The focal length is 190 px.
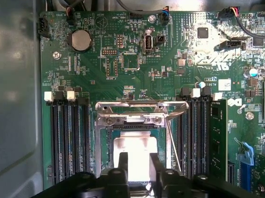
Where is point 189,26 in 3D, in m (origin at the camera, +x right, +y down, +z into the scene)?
(0.057, -0.073, 0.192)

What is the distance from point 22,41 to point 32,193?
0.138 meters

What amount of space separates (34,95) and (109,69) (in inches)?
2.98

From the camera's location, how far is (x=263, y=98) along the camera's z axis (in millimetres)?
196

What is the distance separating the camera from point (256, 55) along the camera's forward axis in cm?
19.7

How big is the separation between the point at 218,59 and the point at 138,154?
0.126 m

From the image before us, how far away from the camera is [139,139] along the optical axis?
0.588 feet

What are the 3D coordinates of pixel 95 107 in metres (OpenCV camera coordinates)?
(-0.037, 0.008, 0.186)

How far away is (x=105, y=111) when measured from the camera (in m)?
0.185

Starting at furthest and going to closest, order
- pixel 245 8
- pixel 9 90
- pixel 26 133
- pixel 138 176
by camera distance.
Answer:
pixel 245 8 > pixel 138 176 > pixel 26 133 > pixel 9 90

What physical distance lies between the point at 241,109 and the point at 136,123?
0.111 meters

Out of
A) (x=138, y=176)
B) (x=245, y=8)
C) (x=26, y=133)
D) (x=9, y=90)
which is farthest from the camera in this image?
(x=245, y=8)

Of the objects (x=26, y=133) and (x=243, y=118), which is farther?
(x=243, y=118)

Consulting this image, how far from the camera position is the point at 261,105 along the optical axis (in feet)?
0.652

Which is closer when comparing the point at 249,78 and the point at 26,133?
the point at 26,133

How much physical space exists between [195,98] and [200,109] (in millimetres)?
18

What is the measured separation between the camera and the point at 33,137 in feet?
0.550

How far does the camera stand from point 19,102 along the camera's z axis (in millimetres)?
147

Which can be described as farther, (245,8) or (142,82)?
(245,8)

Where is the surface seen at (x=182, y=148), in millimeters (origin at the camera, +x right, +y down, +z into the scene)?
(51, 50, 191)

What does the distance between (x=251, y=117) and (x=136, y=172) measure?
0.132 m

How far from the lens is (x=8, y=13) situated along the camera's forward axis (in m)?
0.131

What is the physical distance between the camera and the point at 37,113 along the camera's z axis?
0.175m
